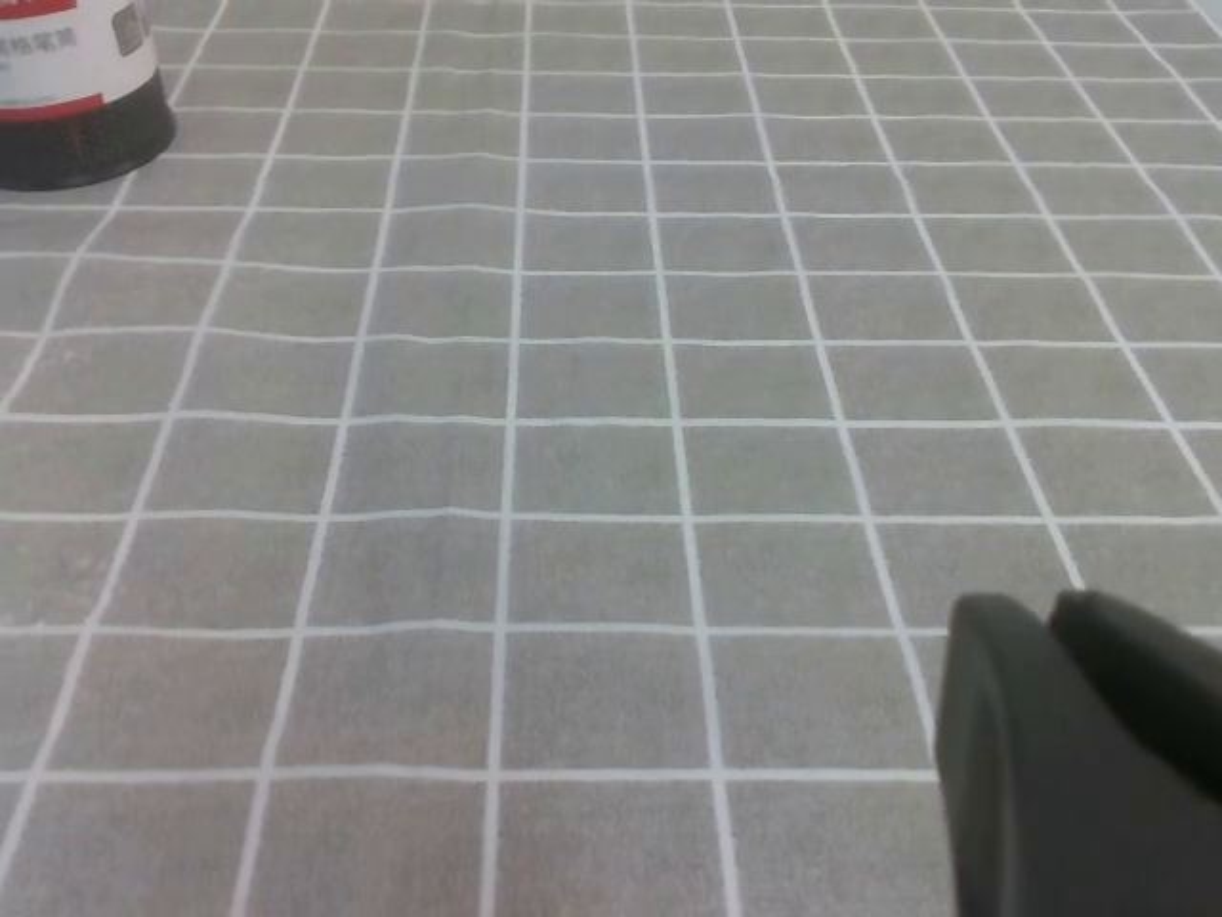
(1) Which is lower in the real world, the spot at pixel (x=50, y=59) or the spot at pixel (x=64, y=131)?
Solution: the spot at pixel (x=64, y=131)
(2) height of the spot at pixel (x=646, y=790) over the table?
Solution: 0 mm
